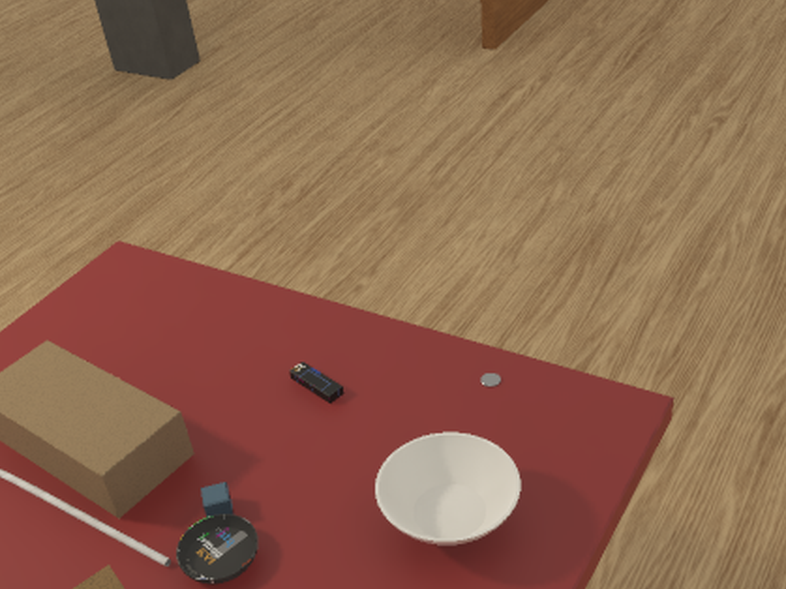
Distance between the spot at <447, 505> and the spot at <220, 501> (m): 0.19 metres
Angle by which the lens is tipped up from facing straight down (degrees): 54°
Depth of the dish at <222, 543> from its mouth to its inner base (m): 0.01 metres
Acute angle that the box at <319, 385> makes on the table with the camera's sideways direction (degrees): 45°
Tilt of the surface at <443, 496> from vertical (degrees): 90°
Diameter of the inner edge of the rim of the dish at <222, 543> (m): 0.06 metres
